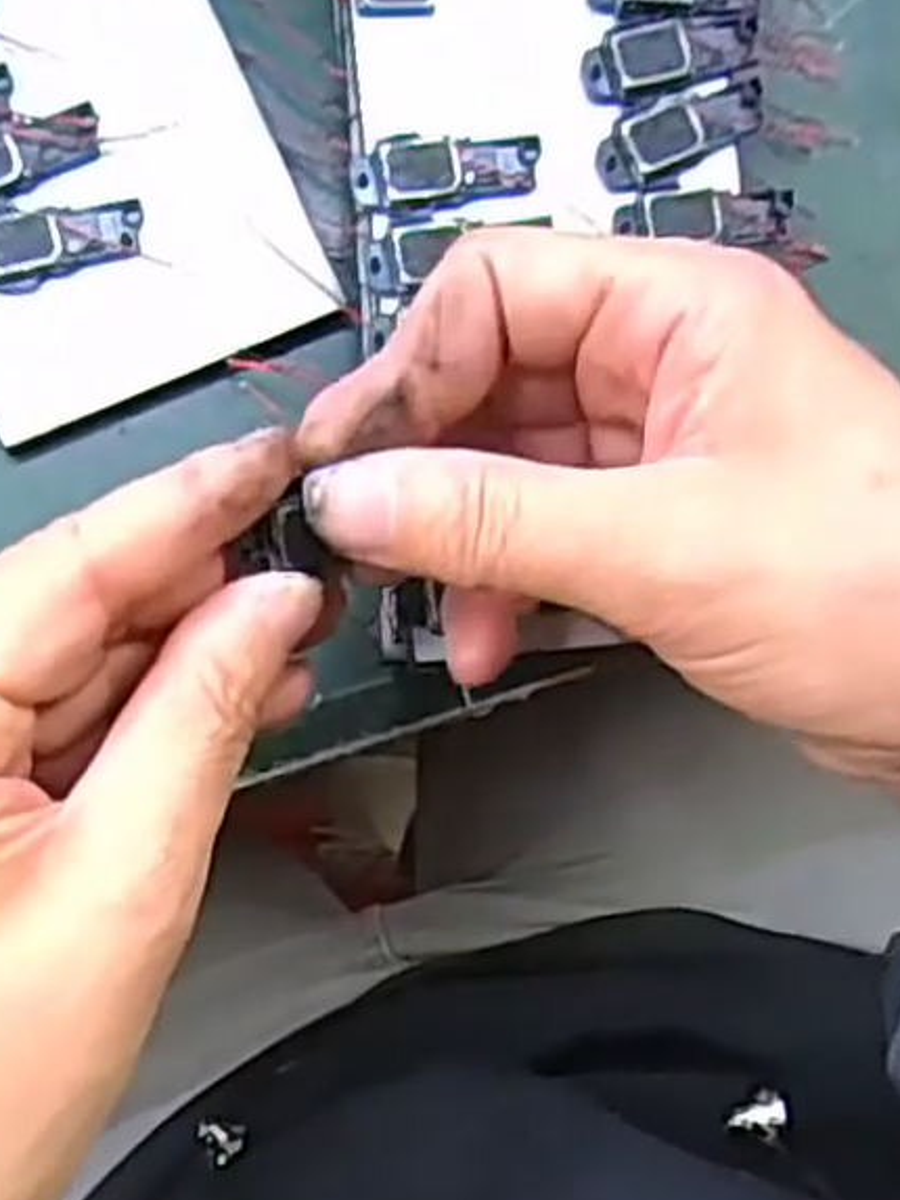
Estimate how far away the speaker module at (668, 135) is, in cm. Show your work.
Edges: (600, 174), (760, 87)
True size ≈ 3.9 cm
Size in the image = √((760 - 600)² + (174 - 87)²) = 182 px
Focal length ≈ 1370 px
Depth = focal length · true size / size in the image = 1370 · 3.9 / 182 = 29.4 cm
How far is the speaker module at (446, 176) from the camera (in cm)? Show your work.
Edges: (352, 171), (536, 171)
True size ≈ 3.9 cm
Size in the image = 536 - 352 = 184 px
Depth = focal length · true size / size in the image = 1370 · 3.9 / 184 = 29.0 cm
